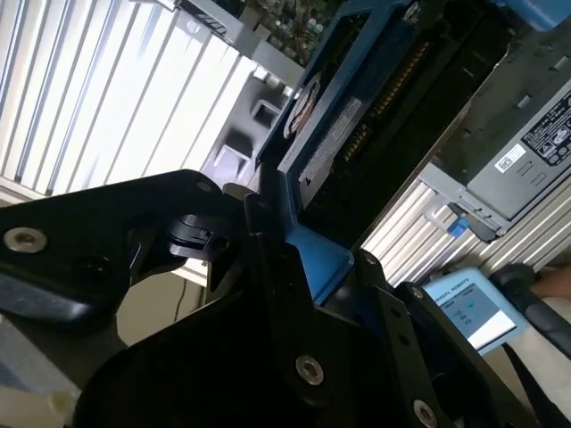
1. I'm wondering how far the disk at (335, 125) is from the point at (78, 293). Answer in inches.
About 4.0 in apart.
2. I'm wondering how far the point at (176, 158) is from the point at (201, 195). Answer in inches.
About 15.4 in apart.
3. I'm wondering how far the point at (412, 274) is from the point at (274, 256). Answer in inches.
About 21.8 in apart.
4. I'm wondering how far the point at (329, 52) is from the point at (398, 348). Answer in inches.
About 6.2 in apart.
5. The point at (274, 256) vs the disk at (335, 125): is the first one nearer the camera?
Yes.
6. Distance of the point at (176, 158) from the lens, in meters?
Looks like 0.471 m.
